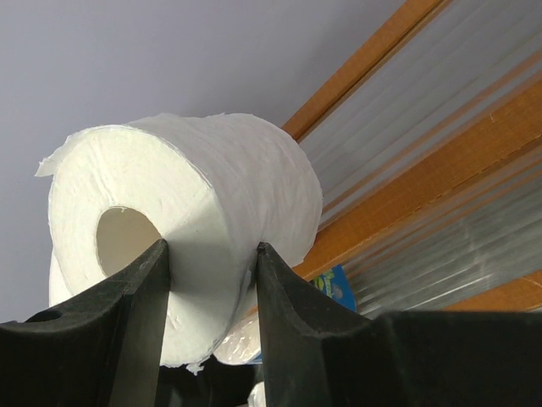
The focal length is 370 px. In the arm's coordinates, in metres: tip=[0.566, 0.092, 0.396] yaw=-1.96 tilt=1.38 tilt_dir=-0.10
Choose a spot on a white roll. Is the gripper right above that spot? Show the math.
White roll: at (204, 182)
Spot straight below the gripper: (356, 269)
Offset right in the picture ≈ 0.025 m (measured parallel to the ground, though from here the point appears left of the landing spot)
Offset up in the picture ≈ 0.016 m
Picture right, in the arm's axes = (cos(yaw), sin(yaw)) = (cos(-1.96), sin(-1.96)) = (-0.379, -0.925)
Picture up, in the arm's axes = (-sin(yaw), cos(yaw)) = (0.925, -0.379)
Move = offset right * picture right + offset up * picture up = 0.025 * (-0.379, -0.925) + 0.016 * (0.925, -0.379) = (0.005, -0.029) m
Goal = tip + move = (0.566, 0.092) + (0.005, -0.029) = (0.571, 0.063) m
Distance to move = sqrt(0.005^2 + (-0.029)^2) = 0.029 m
Lined up (within 0.02 m)? 0.029 >= 0.02, so no
